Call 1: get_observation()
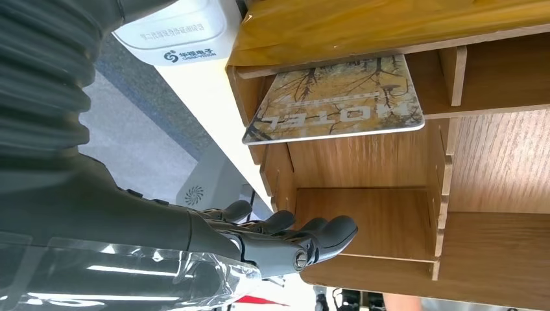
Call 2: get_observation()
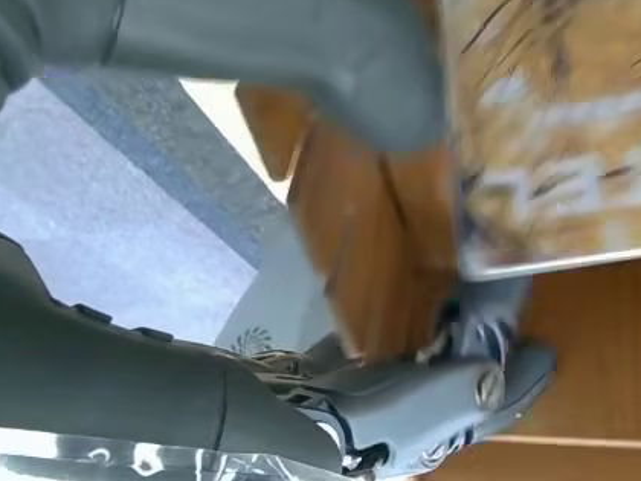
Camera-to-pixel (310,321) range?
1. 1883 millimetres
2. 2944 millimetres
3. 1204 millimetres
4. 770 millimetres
3
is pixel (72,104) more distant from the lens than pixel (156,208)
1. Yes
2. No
2
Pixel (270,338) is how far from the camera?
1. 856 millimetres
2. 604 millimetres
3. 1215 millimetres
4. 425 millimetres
3
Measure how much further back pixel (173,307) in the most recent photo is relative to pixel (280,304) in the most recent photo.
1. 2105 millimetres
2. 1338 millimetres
2
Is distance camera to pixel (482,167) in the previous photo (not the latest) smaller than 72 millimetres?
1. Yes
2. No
2
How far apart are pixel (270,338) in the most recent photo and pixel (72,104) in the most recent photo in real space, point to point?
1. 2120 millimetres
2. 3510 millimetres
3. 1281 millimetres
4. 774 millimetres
4
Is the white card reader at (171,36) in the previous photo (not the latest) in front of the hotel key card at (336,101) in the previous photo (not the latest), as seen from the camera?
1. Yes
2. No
2
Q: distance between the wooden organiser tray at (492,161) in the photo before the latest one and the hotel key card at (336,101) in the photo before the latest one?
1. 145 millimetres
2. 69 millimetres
1
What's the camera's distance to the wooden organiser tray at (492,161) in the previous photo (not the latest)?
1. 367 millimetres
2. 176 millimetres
2
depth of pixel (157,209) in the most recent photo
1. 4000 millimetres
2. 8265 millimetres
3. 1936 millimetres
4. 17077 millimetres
3
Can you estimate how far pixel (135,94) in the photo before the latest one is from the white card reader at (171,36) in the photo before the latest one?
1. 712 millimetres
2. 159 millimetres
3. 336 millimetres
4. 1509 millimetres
4
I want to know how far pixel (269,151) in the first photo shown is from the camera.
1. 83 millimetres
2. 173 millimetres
2
